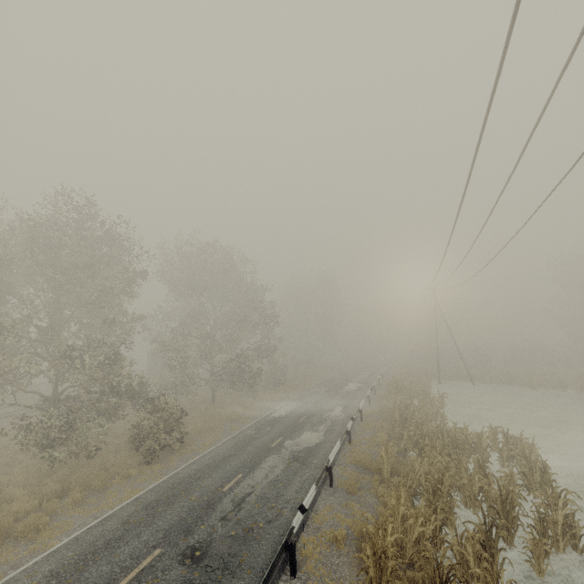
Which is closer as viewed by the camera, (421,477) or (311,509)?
(311,509)

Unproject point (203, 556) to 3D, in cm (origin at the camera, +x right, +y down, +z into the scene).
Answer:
(-265, 788, 871)

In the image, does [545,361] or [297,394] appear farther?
[545,361]

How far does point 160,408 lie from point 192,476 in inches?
189

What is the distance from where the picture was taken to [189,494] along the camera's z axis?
1226 centimetres

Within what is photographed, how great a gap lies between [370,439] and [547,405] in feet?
63.4

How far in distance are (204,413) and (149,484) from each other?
12.2 m

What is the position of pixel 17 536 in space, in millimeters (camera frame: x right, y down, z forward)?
(-9559, 8510, 10180)

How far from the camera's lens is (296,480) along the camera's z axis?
1312 cm

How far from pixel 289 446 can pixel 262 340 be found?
1559cm

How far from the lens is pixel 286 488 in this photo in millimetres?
12438

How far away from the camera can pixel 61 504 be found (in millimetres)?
12469

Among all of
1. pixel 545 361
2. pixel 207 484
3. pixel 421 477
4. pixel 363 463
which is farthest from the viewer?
pixel 545 361

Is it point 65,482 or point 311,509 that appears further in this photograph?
point 65,482

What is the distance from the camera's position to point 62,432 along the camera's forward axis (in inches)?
579

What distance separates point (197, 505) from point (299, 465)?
16.9ft

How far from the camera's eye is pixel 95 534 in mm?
10039

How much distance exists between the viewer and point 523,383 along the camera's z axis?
32406mm

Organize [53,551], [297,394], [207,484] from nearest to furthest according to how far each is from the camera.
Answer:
1. [53,551]
2. [207,484]
3. [297,394]

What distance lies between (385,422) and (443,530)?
10549 mm
